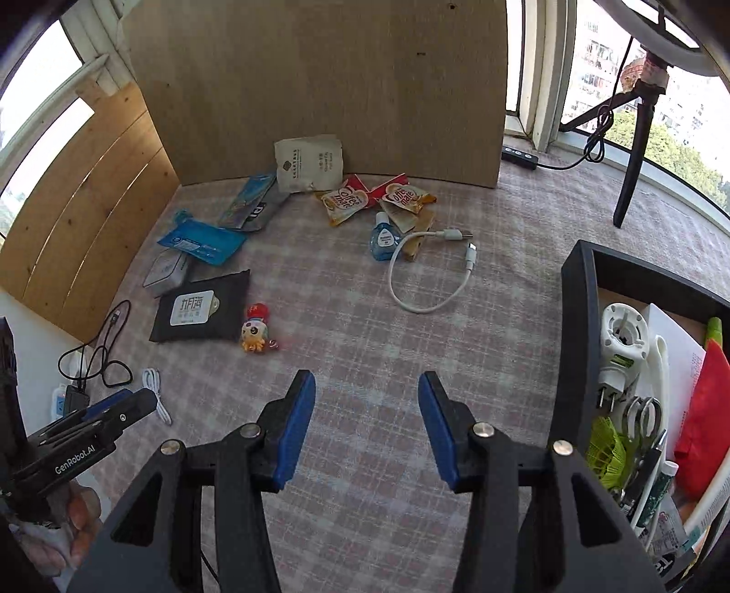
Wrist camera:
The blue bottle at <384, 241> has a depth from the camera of 261 mm.
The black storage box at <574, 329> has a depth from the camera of 182 mm.
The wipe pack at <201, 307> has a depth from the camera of 276 mm.
